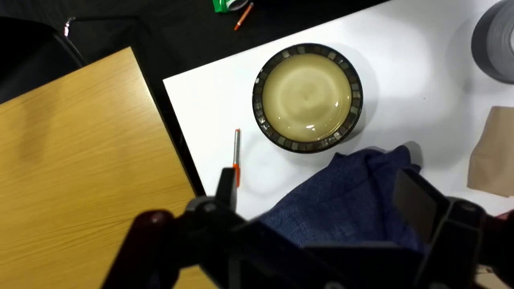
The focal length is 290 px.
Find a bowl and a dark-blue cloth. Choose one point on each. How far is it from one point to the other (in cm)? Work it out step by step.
Bowl: at (307, 98), depth: about 58.8 cm
Dark-blue cloth: at (341, 200), depth: about 60.1 cm
Gap in the image plane: about 21.9 cm
Depth gap = 60.1 - 58.8 = 1.3 cm
Straight-line distance = sqrt(gap in the image plane^2 + depth gap^2) = sqrt(21.9^2 + 1.3^2) = 21.9 cm
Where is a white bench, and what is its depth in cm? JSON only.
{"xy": [209, 100], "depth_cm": 61.9}
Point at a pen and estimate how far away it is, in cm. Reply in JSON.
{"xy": [236, 156], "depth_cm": 64.3}
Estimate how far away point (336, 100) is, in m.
0.58
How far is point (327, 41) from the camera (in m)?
0.57
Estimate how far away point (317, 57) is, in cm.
54.7
